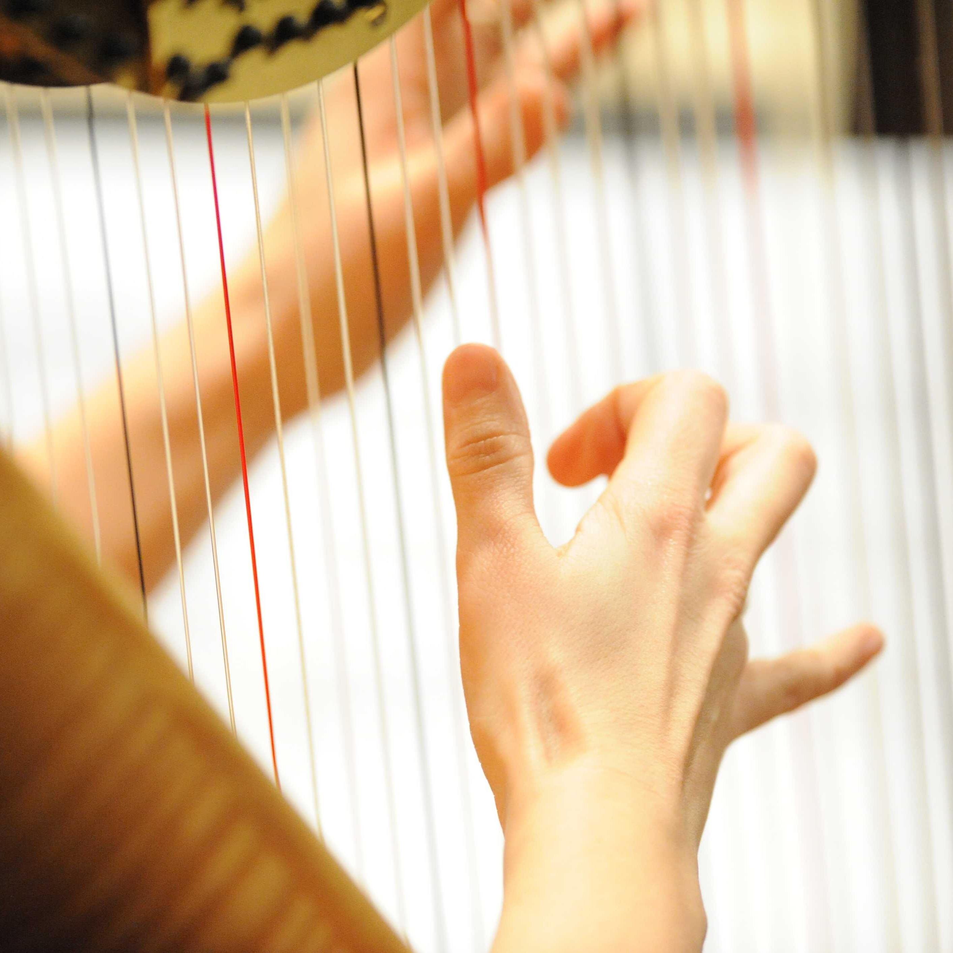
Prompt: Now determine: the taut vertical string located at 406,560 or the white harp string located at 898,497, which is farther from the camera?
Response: white harp string

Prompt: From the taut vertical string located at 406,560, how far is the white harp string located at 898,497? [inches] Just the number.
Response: 9.8

